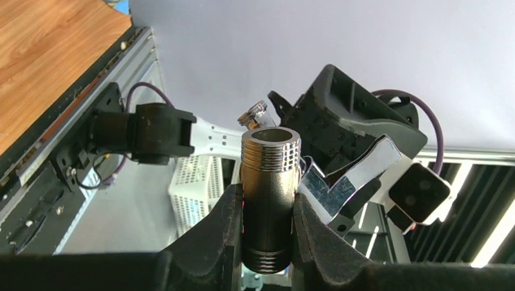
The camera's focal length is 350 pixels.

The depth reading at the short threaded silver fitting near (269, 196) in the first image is 11.7 cm.
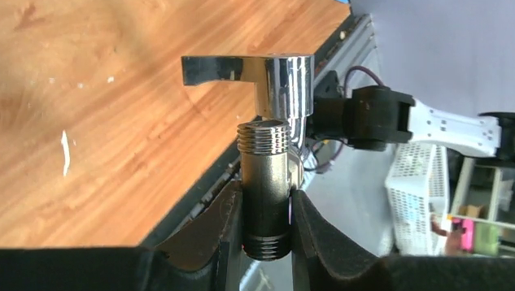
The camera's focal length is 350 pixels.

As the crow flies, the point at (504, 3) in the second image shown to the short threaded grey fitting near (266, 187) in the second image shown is 67.1 cm.
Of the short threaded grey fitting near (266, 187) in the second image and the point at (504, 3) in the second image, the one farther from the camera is the point at (504, 3) in the second image.
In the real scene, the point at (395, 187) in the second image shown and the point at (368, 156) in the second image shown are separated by 13.0 cm, point to point.
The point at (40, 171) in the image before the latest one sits 43.7 cm from the camera.
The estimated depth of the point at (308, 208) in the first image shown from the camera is 11.5 cm.
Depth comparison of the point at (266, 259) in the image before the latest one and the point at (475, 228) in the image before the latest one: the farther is the point at (475, 228) in the image before the latest one.
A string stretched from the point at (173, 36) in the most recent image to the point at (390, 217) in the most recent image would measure 78.1 cm.
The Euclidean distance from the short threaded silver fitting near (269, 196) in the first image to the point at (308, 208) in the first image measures 1.3 cm.
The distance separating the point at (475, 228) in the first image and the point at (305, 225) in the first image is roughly 374.6 cm.
